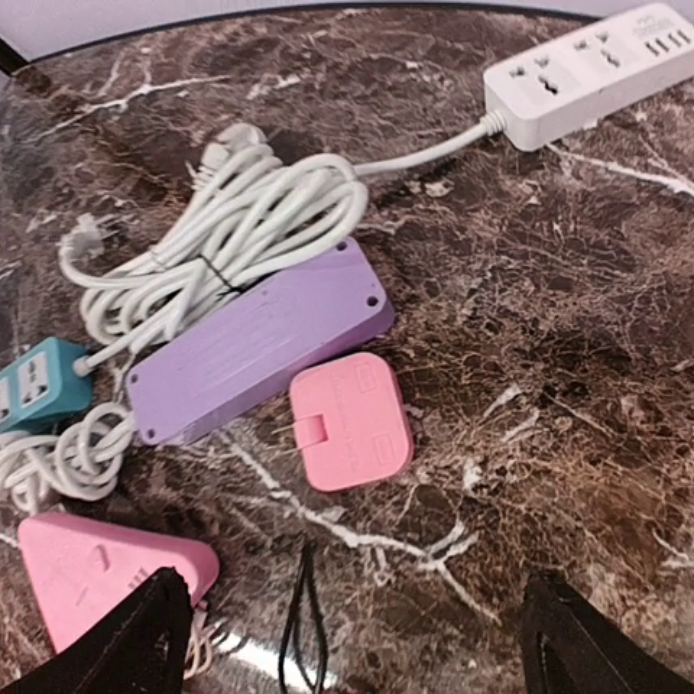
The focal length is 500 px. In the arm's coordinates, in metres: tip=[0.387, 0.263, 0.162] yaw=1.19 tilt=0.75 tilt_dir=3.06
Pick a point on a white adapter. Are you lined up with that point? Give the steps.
White adapter: at (550, 90)
Going straight down, the gripper lands at: (441, 527)
Error right in the image ≈ 0.084 m
Error up in the image ≈ 0.235 m
Image right, in the arm's axes = (cos(yaw), sin(yaw)) = (cos(1.19), sin(1.19)) = (0.372, 0.928)
Image up, in the arm's axes = (-sin(yaw), cos(yaw)) = (-0.928, 0.372)
Move = error right × image right + error up × image up = 0.084 × (0.372, 0.928) + 0.235 × (-0.928, 0.372) = (-0.187, 0.165) m
Target = tip + move = (0.387, 0.263) + (-0.187, 0.165) = (0.200, 0.428) m
Distance to move = √((-0.187)² + 0.165²) = 0.249 m
Lined up (within 0.02 m)? 0.249 ≥ 0.02, so no
